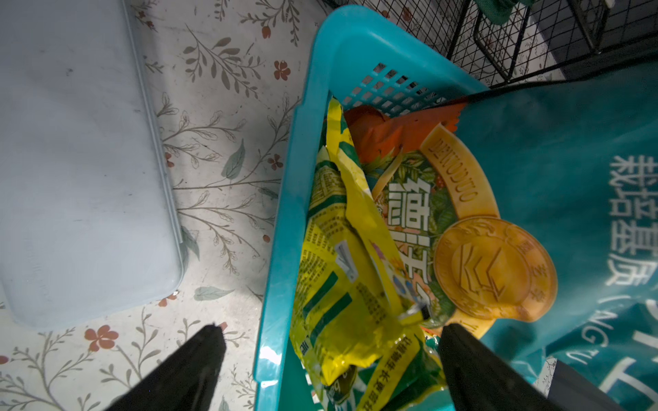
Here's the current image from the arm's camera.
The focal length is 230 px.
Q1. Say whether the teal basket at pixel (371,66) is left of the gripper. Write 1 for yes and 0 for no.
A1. 0

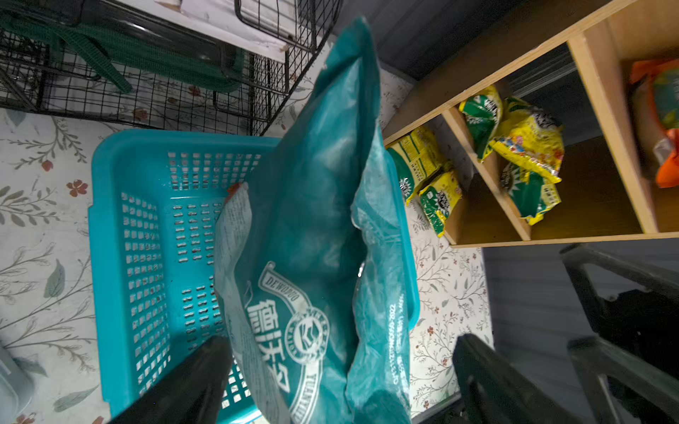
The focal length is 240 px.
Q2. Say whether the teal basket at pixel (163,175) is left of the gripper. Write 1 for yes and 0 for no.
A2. 1

